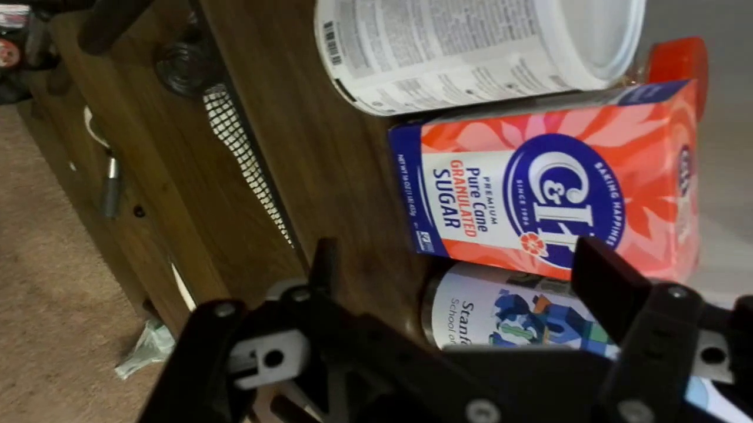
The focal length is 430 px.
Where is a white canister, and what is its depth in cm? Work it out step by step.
Location: (422, 54)
Edge pixels: (322, 57), (632, 57)
Size in the image = 632 - 322 = 310 px
Physical size ≈ 16.1 cm
Depth = focal length * physical size / size in the image = 430 * 16.1 / 310 = 22.3 cm
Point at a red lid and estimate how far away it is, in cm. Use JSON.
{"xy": [678, 60], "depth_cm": 26.3}
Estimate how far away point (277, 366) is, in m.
0.115
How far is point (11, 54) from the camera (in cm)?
89.1
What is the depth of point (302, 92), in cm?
25.3
